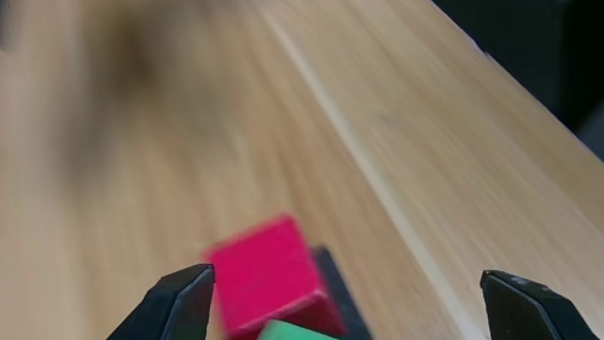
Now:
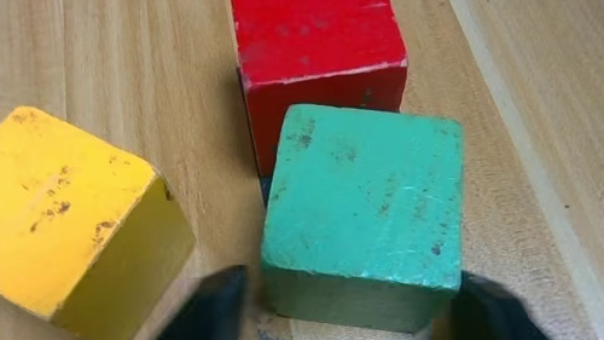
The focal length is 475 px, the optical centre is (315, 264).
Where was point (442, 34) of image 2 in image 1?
[373, 216]
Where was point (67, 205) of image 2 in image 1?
out of view
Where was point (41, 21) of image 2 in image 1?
[100, 283]
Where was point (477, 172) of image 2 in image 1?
[415, 325]
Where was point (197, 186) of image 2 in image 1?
out of view
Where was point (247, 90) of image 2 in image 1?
[220, 334]
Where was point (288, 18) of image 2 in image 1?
[239, 274]
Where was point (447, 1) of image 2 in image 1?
[373, 188]
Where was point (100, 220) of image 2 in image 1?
out of view
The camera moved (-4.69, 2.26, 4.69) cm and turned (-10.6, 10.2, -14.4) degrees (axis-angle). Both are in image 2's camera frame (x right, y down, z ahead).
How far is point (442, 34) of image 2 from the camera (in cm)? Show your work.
Match in image 1: (373, 216)
Lens distortion: small
With the camera's turn undone = (373, 216) rotated by (10.6, -10.2, 14.4) degrees = (311, 132)
Parallax in x = 311 - 442 = -131 px
Pixels from centre = 311 - 315 = -4 px
Depth = (focal length * move right - pixels from centre * move ahead) / parallax = (475 * (-4.69) - (-4) * 4.69) / (-131) = (-2227.75 - (-18.76)) / (-131) = -2208.99 / (-131) = 16.9 cm
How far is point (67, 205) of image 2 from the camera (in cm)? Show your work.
Match in image 1: out of view, so can't triangulate
Depth by eye: about 9.8 cm
